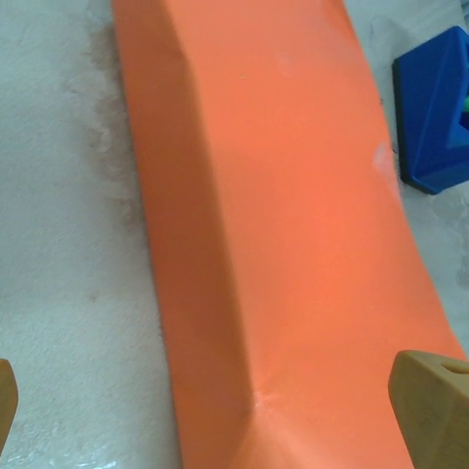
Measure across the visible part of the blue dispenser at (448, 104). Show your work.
True span ≈ 15.6 cm
Endpoints: (443, 32), (454, 186)
Apparent span = √((454 − 443)² + (186 − 32)²) = 154 px
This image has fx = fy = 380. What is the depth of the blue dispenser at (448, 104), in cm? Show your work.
Distance = focal length × true span / apparent span = 380 × 15.6 / 154 = 38.5 cm
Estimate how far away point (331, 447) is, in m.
0.160
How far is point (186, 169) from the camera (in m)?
0.174
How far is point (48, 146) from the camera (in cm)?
19.4
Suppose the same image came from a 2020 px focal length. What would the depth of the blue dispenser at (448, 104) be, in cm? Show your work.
Distance = focal length × true span / apparent span = 2020 × 15.6 / 154 = 204.6 cm
